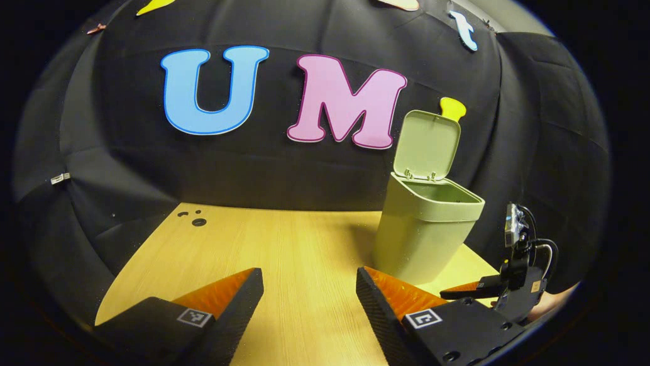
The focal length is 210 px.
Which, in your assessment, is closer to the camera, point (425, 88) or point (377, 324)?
point (377, 324)

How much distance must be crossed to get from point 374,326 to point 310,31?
2.197 feet

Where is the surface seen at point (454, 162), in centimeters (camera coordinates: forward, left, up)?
(77.9, -59.3, 10.3)

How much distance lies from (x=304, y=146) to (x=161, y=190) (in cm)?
57.4

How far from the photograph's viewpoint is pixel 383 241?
50.6 cm

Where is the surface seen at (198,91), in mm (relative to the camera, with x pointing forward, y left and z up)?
(419, 340, 288)

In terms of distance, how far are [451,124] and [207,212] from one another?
895mm

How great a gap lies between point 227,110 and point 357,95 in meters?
0.377

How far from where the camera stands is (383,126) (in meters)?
0.605

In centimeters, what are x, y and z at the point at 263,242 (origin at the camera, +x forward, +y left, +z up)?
(56.2, 18.2, -20.5)

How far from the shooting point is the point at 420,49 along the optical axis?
0.504 metres

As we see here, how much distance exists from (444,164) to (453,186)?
0.273 feet

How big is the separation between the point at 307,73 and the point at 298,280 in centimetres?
61.5

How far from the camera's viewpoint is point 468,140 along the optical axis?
2.430ft

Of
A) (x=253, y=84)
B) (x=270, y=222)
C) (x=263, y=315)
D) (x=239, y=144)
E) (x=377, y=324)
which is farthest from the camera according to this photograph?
(x=270, y=222)

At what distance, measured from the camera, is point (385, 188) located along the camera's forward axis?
757mm

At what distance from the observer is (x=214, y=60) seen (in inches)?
15.28

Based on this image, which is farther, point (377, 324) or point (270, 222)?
point (270, 222)

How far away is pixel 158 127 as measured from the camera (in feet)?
1.420

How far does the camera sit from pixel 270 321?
0.304 meters

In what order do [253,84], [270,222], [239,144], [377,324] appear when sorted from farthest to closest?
[270,222] → [239,144] → [253,84] → [377,324]

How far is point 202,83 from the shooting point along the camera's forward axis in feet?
1.351

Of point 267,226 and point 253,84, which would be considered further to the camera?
point 267,226
